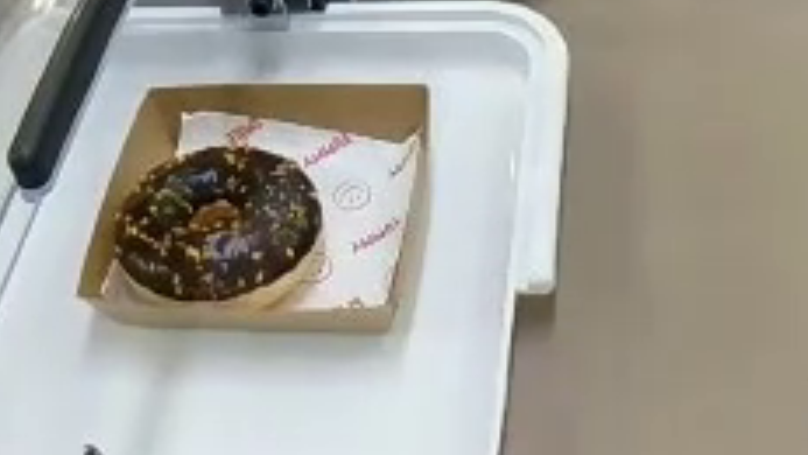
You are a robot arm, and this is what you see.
how wide would u say the chocolate donut @ (225, 225) is 91 mm.
In this image, is the cardboard box @ (365, 106) narrower than 80 mm? Answer yes or no. No.
